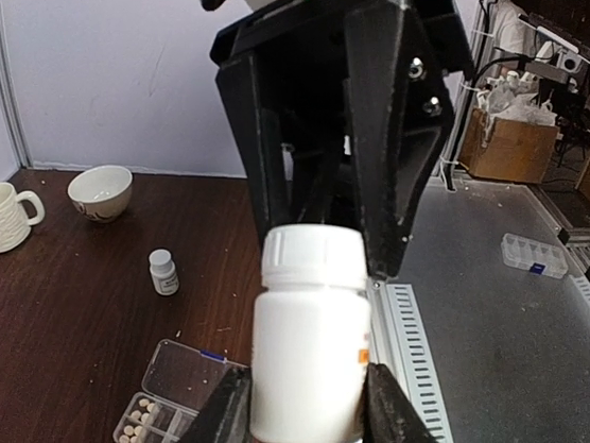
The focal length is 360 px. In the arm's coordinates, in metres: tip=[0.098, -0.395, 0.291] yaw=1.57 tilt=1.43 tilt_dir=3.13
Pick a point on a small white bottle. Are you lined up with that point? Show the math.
Small white bottle: at (312, 314)
Where the gripper would land if lowered straight down: (306, 384)
Error right in the picture ≈ 0.000 m
Error up in the picture ≈ 0.003 m
Picture right, in the arm's axes = (cos(yaw), sin(yaw)) = (cos(1.57), sin(1.57)) = (0.001, 1.000)
Picture up, in the arm's axes = (-sin(yaw), cos(yaw)) = (-1.000, 0.001)
Move = error right × picture right + error up × picture up = 0.000 × (0.001, 1.000) + 0.003 × (-1.000, 0.001) = (-0.003, 0.000) m
New position = tip + move = (0.098, -0.395) + (-0.003, 0.000) = (0.095, -0.395) m
Length of the move = √((-0.003)² + 0.000²) = 0.003 m
Lined up (within 0.02 m)? 0.003 < 0.02, so yes
